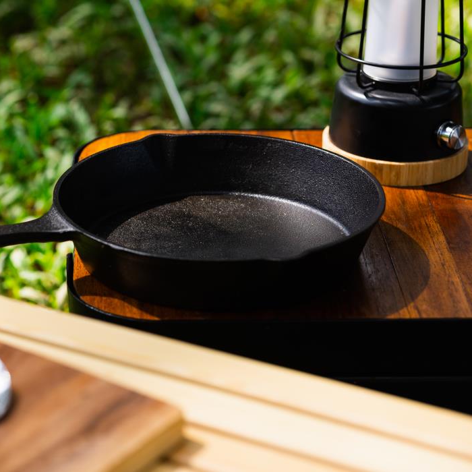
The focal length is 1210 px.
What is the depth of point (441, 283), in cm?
92.6
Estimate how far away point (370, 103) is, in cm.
105.4
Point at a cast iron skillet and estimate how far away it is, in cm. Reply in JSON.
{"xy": [199, 219], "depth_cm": 102.7}
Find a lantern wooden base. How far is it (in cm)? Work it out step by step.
Position in the image: (406, 168)
Endpoints: (321, 146), (464, 170)
Size in the image = √((464 - 321)² + (170 - 146)²) = 145 px
Physical size ≈ 12.7 cm
Distance = focal length × physical size / size in the image = 1210 × 12.7 / 145 = 106.0 cm
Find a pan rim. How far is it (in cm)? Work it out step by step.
Position in the image: (214, 261)
Endpoints: (52, 198), (385, 204)
Size in the image = √((385 - 52)² + (204 - 198)²) = 333 px
Physical size ≈ 24.6 cm
Distance = focal length × physical size / size in the image = 1210 × 24.6 / 333 = 89.4 cm
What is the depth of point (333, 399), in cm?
75.2
